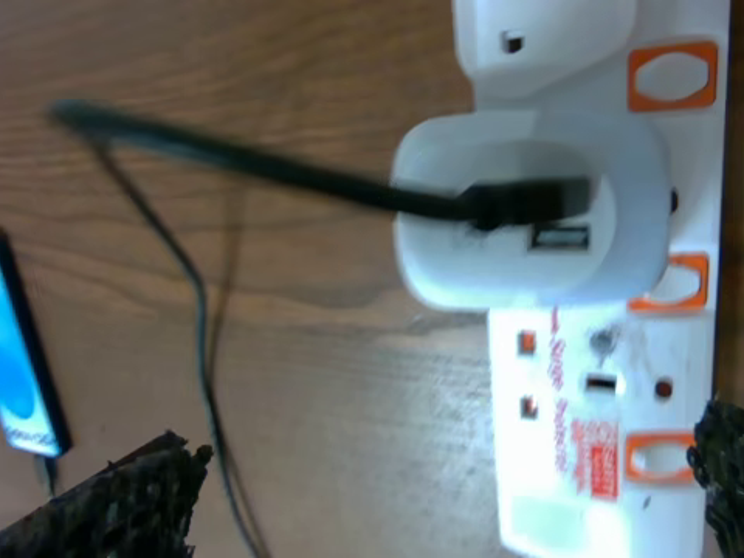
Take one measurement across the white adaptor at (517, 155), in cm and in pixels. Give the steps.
Physical span ≈ 6.3 cm
Edges: (396, 155), (665, 155)
Span in the image = 665 − 396 = 269 px
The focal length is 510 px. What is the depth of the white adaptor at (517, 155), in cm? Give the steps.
Depth = focal length × physical span ÷ span in the image = 510 × 6.3 ÷ 269 = 11.9 cm
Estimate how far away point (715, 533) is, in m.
0.072
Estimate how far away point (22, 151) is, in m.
0.296
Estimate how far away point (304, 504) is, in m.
0.261
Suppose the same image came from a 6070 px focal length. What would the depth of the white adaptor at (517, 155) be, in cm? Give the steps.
Depth = focal length × physical span ÷ span in the image = 6070 × 6.3 ÷ 269 = 142.2 cm
